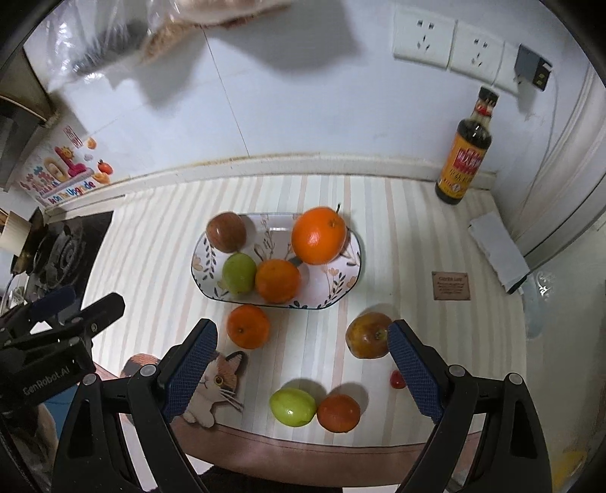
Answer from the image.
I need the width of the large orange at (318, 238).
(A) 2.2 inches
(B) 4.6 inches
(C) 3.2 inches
(C) 3.2 inches
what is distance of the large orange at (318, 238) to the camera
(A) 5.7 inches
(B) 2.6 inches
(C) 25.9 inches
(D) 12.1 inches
(D) 12.1 inches
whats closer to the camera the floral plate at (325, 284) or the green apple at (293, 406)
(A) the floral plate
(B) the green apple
(B) the green apple
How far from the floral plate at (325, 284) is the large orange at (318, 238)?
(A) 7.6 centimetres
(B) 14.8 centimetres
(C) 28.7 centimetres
(A) 7.6 centimetres
